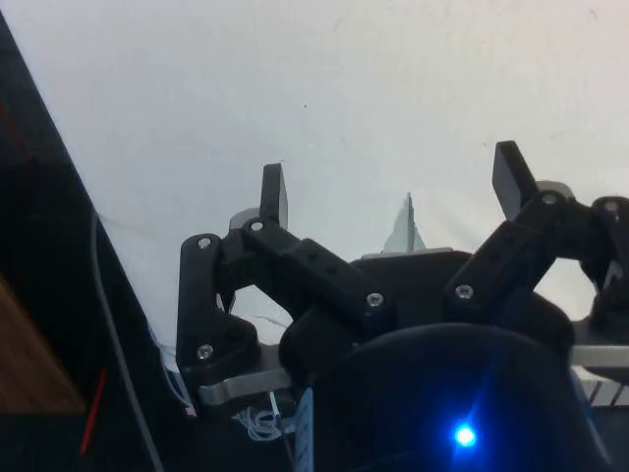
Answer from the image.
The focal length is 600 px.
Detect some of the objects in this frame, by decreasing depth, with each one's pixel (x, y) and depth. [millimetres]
- red stick: [6, 119], 1554 mm
- red stick: [92, 414], 1151 mm
- brown wooden board: [31, 379], 1077 mm
- coiled white cable: [260, 425], 1049 mm

